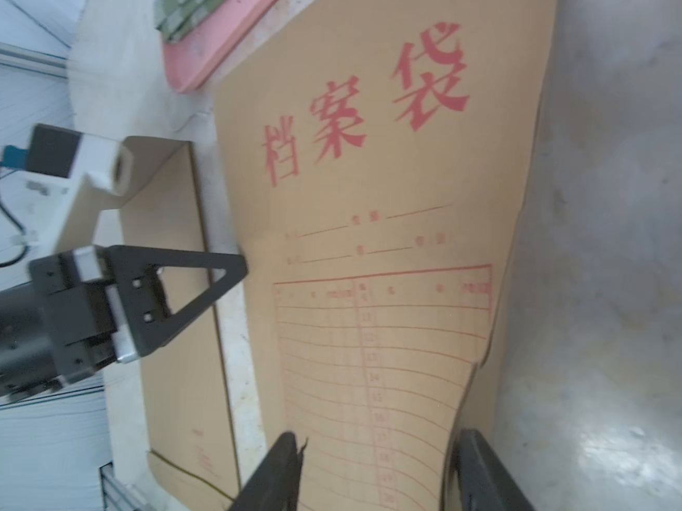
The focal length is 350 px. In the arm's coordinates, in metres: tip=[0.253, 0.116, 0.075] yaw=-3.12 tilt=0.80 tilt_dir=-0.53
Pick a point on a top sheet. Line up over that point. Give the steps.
Top sheet: pixel (374, 393)
Spot straight below the gripper: (480, 366)
Error right in the picture ≈ -0.057 m
Error up in the picture ≈ -0.029 m
Picture right, in the arm's axes = (cos(yaw), sin(yaw)) = (cos(-3.12), sin(-3.12)) = (-1.000, -0.022)
Picture up, in the arm's axes = (-sin(yaw), cos(yaw)) = (0.022, -1.000)
Move = error right × picture right + error up × picture up = -0.057 × (-1.000, -0.022) + (-0.029) × (0.022, -1.000) = (0.056, 0.030) m
Target = tip + move = (0.253, 0.116) + (0.056, 0.030) = (0.309, 0.146) m
Length of the move = √(0.056² + 0.030²) = 0.064 m
Lined up to begin with (within 0.02 m)? 0.064 ≥ 0.02, so no
